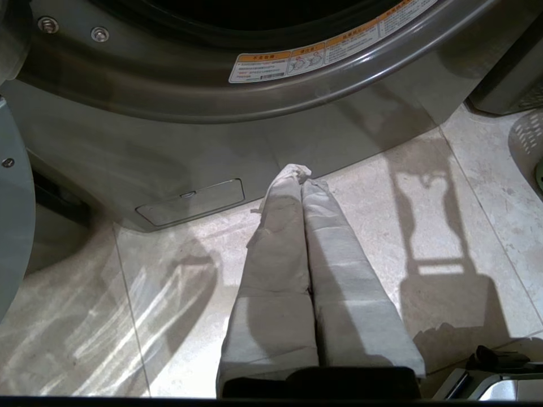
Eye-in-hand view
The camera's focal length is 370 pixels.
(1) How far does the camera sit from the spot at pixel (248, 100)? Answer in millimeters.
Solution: 415 millimeters.
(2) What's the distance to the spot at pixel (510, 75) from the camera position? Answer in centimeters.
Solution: 64.0 centimeters.
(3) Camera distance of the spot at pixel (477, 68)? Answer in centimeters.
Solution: 55.2 centimeters.
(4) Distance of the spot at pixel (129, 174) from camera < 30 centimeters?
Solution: No.
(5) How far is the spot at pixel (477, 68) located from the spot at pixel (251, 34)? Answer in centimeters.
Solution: 38.3 centimeters.
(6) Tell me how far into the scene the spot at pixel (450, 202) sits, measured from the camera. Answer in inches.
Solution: 27.8 inches.
